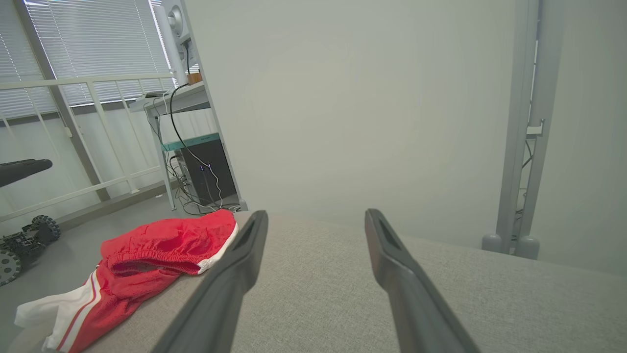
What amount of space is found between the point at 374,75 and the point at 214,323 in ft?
2.12

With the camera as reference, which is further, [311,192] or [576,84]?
[311,192]

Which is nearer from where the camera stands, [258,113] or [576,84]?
[576,84]

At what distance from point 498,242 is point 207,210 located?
1546mm

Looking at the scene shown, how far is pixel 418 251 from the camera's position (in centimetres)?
35.2

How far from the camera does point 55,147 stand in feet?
5.81

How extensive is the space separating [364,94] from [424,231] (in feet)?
1.30

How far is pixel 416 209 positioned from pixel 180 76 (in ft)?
4.11

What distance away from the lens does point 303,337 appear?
0.782 feet

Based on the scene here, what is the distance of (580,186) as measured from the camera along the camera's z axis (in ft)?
1.46

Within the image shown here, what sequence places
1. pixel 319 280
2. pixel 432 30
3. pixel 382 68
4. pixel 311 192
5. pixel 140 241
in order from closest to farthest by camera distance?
1. pixel 319 280
2. pixel 140 241
3. pixel 432 30
4. pixel 382 68
5. pixel 311 192

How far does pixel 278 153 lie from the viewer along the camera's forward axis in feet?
2.83

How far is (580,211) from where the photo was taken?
0.46 meters

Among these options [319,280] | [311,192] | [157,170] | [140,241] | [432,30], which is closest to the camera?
[319,280]

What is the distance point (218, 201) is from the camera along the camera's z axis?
5.541 ft

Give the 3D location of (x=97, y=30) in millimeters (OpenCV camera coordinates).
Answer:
(-1784, -1366, 1896)

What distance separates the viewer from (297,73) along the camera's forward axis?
708 millimetres

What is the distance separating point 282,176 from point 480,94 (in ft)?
2.04

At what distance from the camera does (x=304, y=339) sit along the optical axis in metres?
0.24

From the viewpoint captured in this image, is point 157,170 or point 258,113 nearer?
point 258,113

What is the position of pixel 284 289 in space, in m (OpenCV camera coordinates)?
(-0.037, 0.121, 0.308)

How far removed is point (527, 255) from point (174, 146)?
5.648 ft

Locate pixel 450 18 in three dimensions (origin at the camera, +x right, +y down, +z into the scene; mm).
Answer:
(276, -355, 471)
